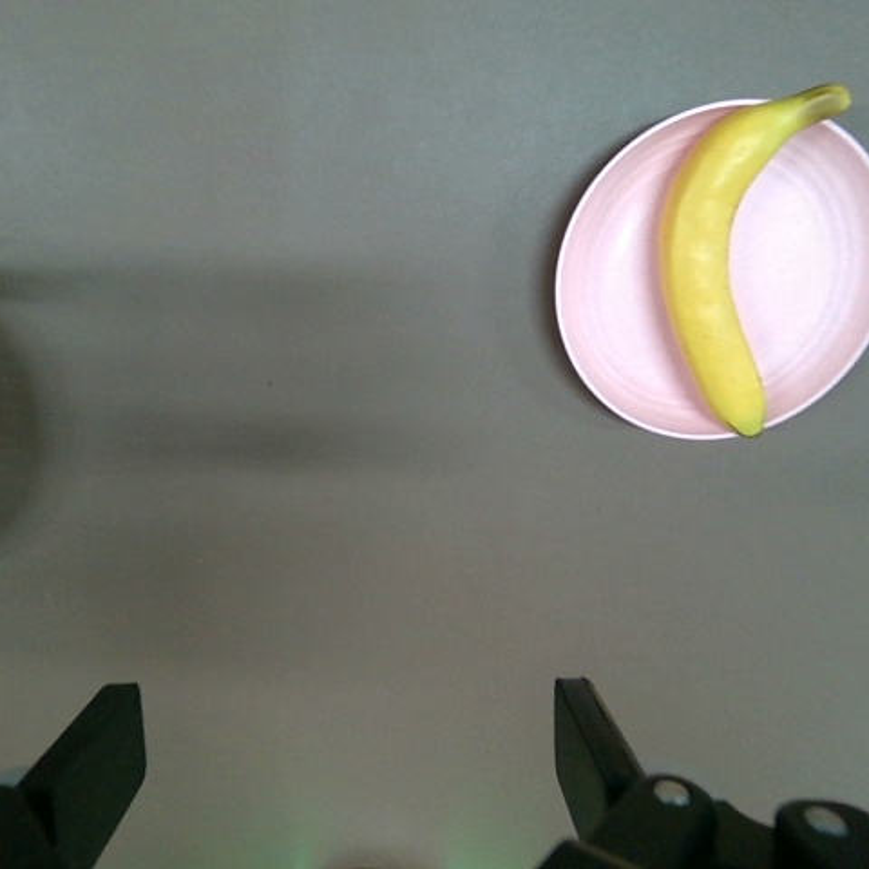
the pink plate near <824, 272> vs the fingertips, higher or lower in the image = higher
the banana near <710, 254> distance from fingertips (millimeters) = 332
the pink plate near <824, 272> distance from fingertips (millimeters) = 400
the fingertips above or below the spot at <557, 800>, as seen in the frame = above
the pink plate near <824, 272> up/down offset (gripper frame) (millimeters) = 128 up
